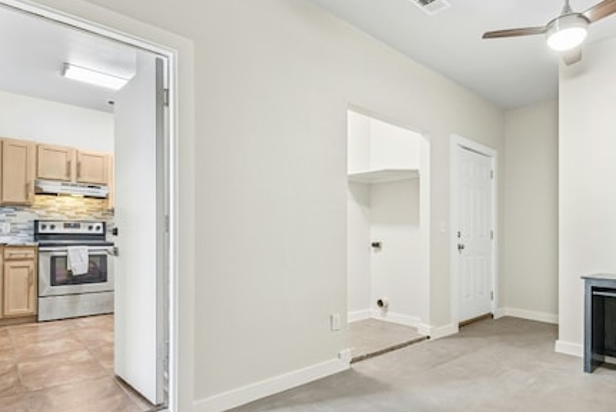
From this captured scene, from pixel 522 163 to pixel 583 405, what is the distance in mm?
3605

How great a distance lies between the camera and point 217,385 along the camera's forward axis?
7.70ft

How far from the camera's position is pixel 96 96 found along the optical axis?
18.0 feet

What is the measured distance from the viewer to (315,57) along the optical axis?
10.0 feet

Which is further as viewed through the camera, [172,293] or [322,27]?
[322,27]

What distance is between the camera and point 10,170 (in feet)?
17.4

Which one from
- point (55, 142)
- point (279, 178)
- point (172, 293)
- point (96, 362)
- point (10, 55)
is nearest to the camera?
point (172, 293)

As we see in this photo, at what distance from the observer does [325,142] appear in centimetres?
306

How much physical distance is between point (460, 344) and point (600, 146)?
7.51 ft

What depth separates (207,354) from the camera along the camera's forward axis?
2334 millimetres

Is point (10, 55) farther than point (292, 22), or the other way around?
point (10, 55)

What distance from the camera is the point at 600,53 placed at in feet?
10.8

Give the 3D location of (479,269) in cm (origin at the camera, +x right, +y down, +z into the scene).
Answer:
(226, 84, 462)

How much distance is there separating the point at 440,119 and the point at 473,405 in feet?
9.88

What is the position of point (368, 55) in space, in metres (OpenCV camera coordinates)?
(0.56, -1.32, 3.46)

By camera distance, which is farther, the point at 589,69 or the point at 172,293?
the point at 589,69

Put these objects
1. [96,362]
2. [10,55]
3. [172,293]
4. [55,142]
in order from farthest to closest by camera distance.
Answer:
[55,142], [10,55], [96,362], [172,293]

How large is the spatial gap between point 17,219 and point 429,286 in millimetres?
5336

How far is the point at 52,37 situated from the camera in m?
3.83

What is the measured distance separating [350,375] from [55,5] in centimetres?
286

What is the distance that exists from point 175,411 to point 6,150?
15.3 feet

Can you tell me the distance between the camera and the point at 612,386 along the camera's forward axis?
7.91 feet

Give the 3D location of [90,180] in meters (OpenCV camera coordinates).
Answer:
(-3.04, -0.31, 5.88)
